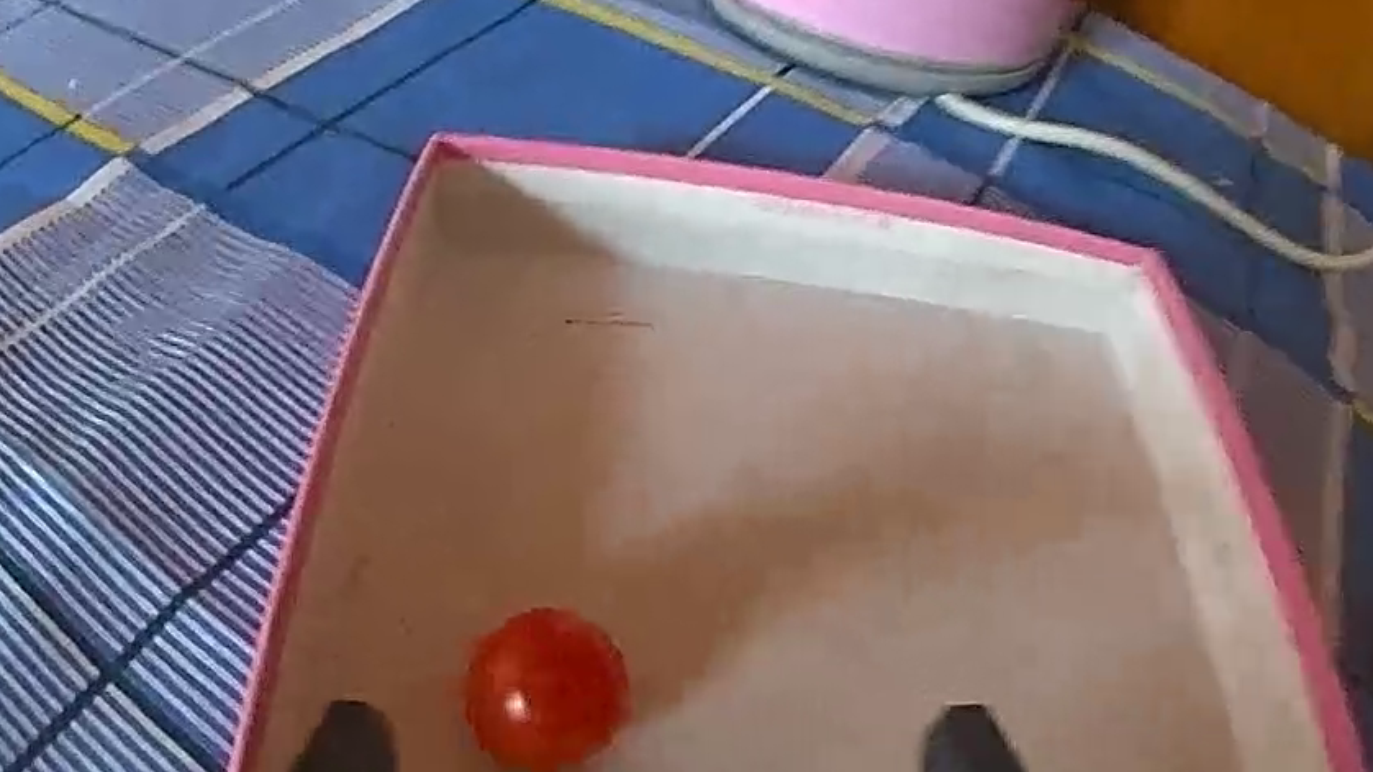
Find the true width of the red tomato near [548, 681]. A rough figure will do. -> approx. 26mm
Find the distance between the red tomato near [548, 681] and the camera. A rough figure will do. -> approx. 146mm
